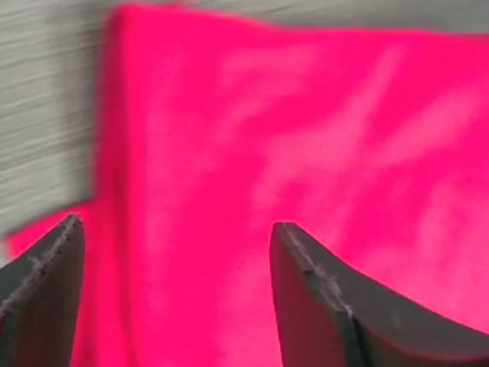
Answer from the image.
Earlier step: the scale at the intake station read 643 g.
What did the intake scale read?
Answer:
643 g
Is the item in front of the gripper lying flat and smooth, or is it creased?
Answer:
creased, with soft folds
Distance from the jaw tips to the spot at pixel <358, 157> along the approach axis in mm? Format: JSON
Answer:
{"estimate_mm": 82}
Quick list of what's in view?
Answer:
pink cloth, grey surface, two dark gripper fingers
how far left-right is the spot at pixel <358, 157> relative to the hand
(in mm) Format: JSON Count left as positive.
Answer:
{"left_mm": -75}
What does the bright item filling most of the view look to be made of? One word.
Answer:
fabric
